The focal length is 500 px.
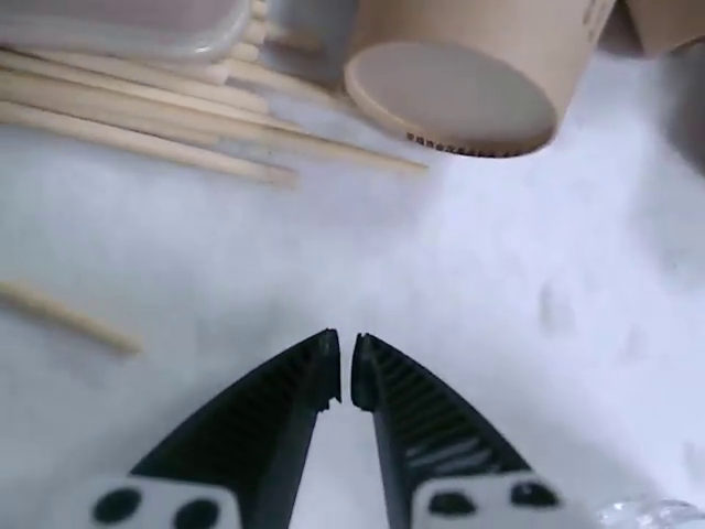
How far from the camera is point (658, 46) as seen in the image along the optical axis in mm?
164

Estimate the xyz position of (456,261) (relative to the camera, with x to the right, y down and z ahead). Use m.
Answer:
(0.029, -0.001, 0.154)

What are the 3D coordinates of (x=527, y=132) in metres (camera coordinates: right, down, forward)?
(0.039, -0.032, 0.121)

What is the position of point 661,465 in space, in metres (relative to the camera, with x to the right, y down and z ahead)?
(0.100, 0.067, 0.167)

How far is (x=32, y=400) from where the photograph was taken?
0.396ft

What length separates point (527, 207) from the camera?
6.38 inches

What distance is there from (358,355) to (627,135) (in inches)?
5.04

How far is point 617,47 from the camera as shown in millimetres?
178

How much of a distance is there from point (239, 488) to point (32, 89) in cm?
10.8

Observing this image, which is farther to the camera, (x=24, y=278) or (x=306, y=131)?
(x=306, y=131)

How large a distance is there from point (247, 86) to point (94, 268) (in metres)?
0.06

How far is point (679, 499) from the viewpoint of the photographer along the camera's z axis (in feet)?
0.55

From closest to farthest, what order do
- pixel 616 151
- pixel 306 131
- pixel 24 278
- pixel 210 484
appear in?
pixel 210 484 < pixel 24 278 < pixel 306 131 < pixel 616 151

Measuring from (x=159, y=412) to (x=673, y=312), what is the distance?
16.8cm

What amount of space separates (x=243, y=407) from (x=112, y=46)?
88 mm

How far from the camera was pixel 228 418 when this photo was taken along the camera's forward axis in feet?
0.31

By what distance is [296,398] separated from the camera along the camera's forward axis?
0.10 meters

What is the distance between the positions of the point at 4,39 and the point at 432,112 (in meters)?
0.10

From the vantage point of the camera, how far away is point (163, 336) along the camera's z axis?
0.13 metres

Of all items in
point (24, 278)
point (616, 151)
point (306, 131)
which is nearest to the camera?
point (24, 278)

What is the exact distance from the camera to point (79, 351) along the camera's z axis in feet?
0.41

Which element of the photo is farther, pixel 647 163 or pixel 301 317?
pixel 647 163
